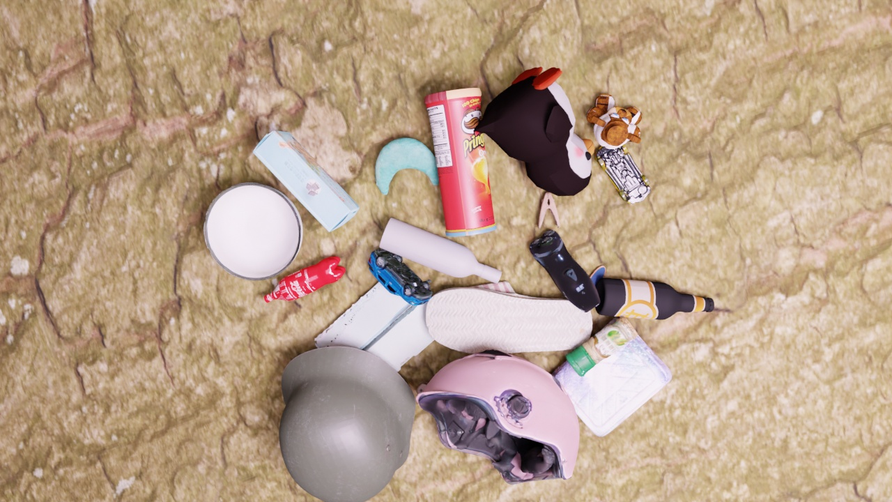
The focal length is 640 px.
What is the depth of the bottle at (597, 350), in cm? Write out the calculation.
Edge pixels: (571, 367), (631, 324)
Physical size across the line of sight ≈ 11.3 cm
Size in the image = √((631 - 571)² + (367 - 324)²) = 74 px
Distance from the camera = focal length · physical size / size in the image = 640 · 11.3 / 74 = 97.7 cm
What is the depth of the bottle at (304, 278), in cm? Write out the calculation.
Edge pixels: (265, 302), (342, 266)
Physical size across the line of sight ≈ 13.9 cm
Size in the image = √((342 - 265)² + (302 - 266)²) = 85 px
Distance from the camera = focal length · physical size / size in the image = 640 · 13.9 / 85 = 104.7 cm
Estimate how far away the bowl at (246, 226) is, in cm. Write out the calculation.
Edge pixels: (203, 231), (302, 231)
Physical size across the line of sight ≈ 15.9 cm
Size in the image = 302 - 203 = 99 px
Distance from the camera = focal length · physical size / size in the image = 640 · 15.9 / 99 = 102.8 cm
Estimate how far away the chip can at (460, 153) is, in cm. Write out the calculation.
Edge pixels: (452, 90), (468, 235)
Physical size across the line of sight ≈ 22.3 cm
Size in the image = √((468 - 452)² + (235 - 90)²) = 146 px
Distance from the camera = focal length · physical size / size in the image = 640 · 22.3 / 146 = 97.8 cm
